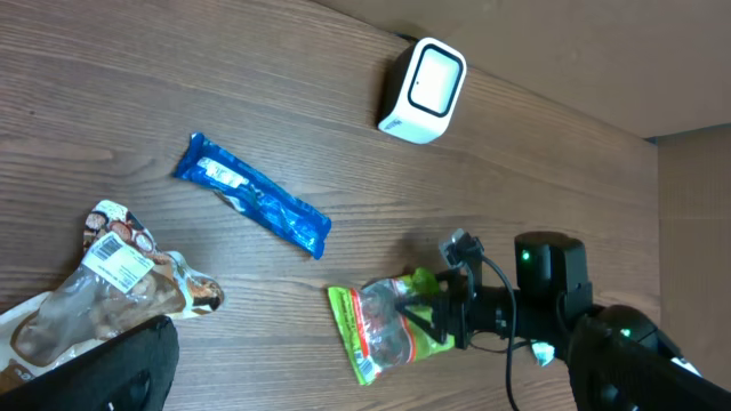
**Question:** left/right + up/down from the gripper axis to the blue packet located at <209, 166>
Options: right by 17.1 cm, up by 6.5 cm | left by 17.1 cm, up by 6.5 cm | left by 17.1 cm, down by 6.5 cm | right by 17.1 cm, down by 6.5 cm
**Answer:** left by 17.1 cm, down by 6.5 cm

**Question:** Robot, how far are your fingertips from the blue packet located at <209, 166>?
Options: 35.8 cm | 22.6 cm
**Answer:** 35.8 cm

